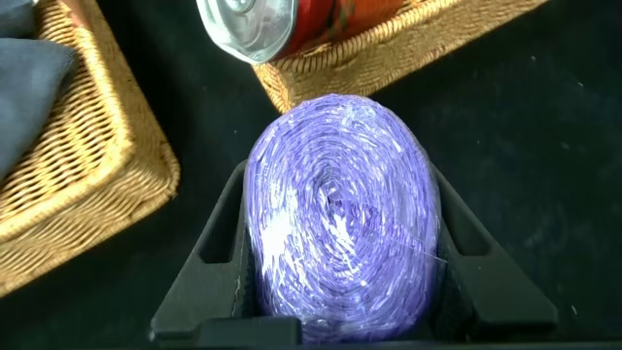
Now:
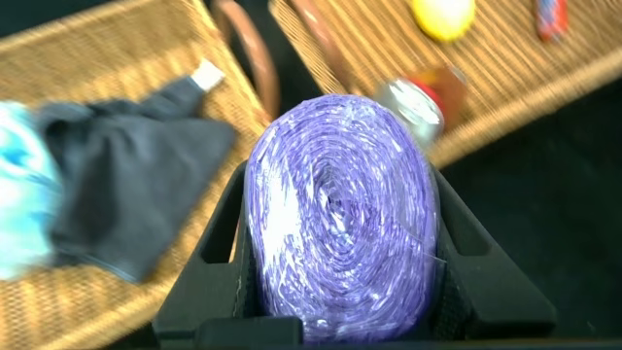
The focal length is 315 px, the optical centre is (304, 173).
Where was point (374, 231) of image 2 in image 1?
moved
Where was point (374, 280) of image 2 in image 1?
moved
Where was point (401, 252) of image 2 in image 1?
moved
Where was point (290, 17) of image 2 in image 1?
out of view
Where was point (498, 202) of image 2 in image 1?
[451, 139]
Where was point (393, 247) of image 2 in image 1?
moved
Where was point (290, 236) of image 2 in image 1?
moved
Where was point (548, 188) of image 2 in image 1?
[523, 116]
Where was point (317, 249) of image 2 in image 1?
moved
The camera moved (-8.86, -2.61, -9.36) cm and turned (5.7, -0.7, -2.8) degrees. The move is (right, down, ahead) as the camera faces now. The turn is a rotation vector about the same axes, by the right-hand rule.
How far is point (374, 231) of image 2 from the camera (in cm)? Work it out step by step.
In image 1: it moved, so can't triangulate
Depth ≈ 7.8 cm
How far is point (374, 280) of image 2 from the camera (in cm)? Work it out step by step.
In image 1: it moved, so can't triangulate
Depth ≈ 7.5 cm
